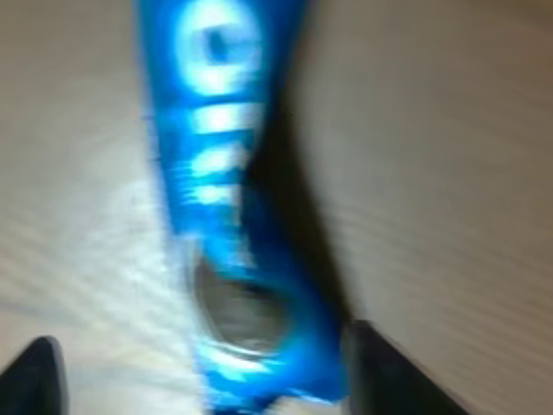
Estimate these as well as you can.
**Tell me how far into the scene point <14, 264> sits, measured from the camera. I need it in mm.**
263mm

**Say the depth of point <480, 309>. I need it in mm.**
236mm

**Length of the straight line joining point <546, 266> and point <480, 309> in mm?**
26mm

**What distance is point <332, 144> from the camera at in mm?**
222mm

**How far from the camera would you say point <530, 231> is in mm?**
223mm

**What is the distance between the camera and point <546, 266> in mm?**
226mm

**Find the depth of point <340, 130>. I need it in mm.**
220mm

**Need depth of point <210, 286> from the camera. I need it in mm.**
213mm

